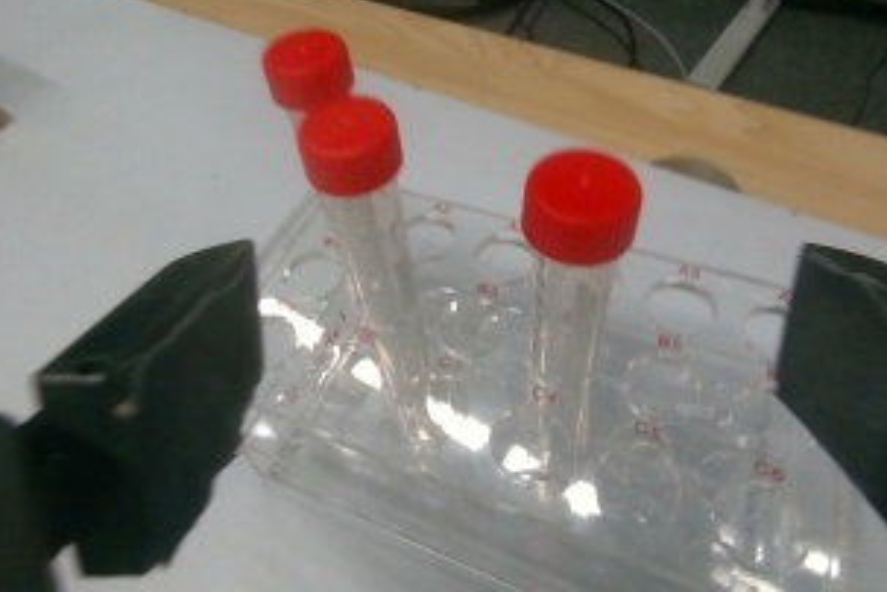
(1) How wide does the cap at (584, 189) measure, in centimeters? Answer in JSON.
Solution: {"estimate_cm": 1.9}
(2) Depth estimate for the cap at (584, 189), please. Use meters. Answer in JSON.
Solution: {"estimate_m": 0.111}
